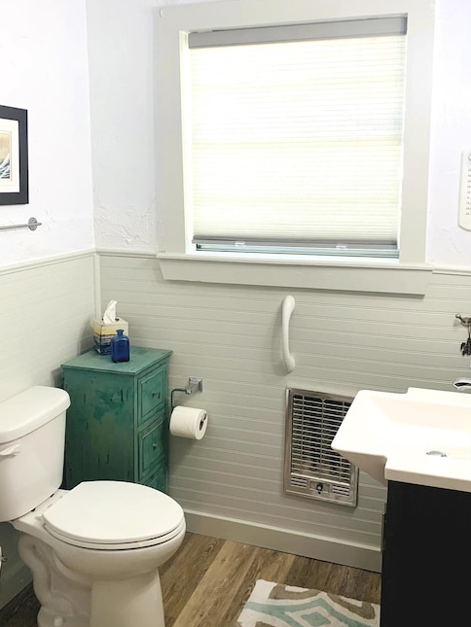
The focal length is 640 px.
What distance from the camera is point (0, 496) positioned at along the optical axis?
2130 millimetres

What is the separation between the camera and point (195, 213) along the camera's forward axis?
2.64 m

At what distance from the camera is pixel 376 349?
2444 mm

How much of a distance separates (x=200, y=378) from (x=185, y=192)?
776mm

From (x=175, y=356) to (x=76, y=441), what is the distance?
0.52 metres

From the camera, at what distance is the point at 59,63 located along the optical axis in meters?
2.47

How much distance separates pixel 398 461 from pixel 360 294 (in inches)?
37.4

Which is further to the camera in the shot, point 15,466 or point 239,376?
point 239,376

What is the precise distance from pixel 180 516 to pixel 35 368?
2.61 feet

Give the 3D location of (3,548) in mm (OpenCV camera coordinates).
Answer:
(-829, 840, 2373)

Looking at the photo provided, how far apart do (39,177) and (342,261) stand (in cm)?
118

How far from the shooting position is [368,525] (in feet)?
8.39

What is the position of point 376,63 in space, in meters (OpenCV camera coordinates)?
(0.51, -0.91, 2.27)

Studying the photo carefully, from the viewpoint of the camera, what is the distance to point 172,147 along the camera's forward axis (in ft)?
8.38

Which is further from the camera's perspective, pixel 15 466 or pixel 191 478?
pixel 191 478

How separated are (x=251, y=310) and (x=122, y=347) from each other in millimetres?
534

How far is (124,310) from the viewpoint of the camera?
2804 mm

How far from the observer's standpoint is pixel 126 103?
2612mm

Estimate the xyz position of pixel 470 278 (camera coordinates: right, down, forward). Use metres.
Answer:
(0.84, -0.12, 2.25)

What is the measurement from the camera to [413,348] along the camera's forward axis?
7.85 ft
